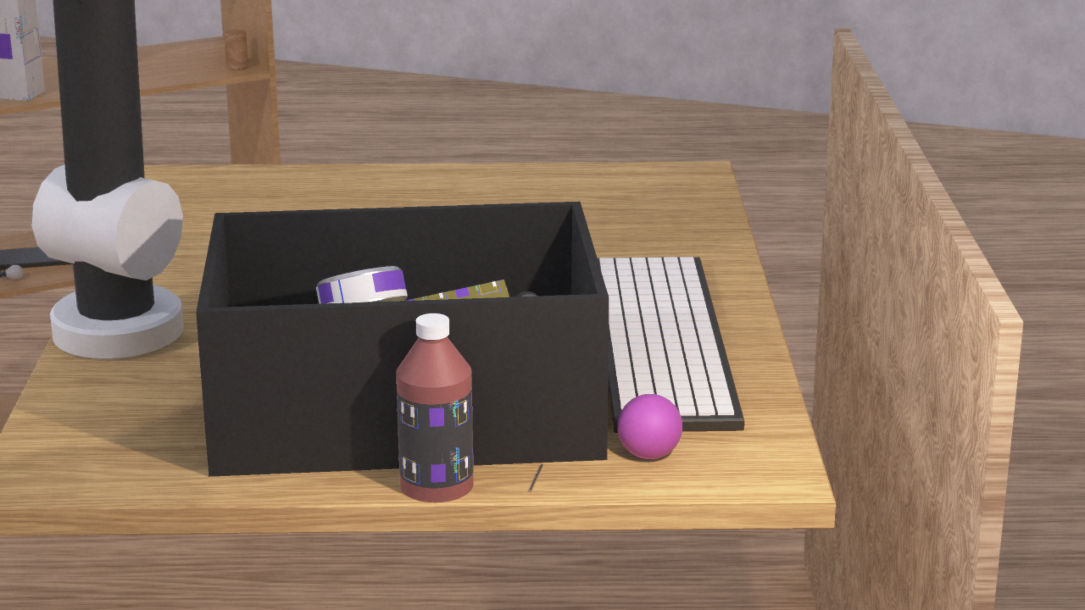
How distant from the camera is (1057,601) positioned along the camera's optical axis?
2866mm

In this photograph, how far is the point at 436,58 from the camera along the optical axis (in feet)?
17.405

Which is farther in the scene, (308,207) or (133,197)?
(308,207)

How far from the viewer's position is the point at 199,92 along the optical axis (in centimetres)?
518.1

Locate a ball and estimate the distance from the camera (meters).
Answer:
[649, 426], 1.867 meters

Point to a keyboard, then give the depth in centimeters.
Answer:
(668, 341), 211.5 centimeters

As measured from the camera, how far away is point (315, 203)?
255.8cm

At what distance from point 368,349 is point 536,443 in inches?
7.44

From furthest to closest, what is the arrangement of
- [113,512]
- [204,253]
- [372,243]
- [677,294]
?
1. [204,253]
2. [677,294]
3. [372,243]
4. [113,512]

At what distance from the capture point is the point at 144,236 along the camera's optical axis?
6.859ft

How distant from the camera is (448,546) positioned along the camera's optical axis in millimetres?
3017

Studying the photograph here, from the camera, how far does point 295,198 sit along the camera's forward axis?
8.452 feet

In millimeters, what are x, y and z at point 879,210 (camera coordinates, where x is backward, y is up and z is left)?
(-2329, 111, -397)

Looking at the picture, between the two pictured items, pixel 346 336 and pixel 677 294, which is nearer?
pixel 346 336

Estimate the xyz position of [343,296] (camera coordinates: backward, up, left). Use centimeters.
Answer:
(-188.0, 0.8, 18.9)

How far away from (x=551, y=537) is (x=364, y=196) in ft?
2.367

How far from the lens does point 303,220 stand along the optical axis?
6.708 feet

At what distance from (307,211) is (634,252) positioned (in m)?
0.503

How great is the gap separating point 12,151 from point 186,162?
43.9cm
